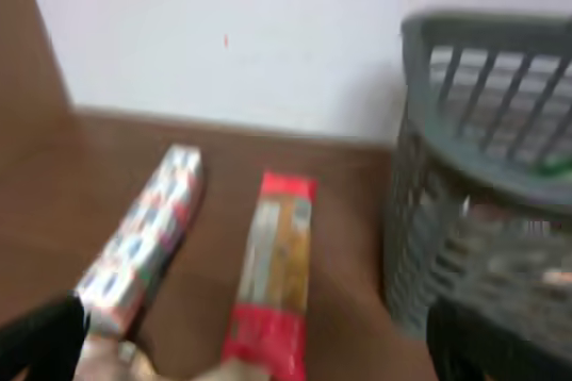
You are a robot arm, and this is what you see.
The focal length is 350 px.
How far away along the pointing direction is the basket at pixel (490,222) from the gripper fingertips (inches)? 4.6 in.
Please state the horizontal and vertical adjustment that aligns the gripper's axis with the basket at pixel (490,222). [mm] Move 150 mm to the right and 42 mm down.
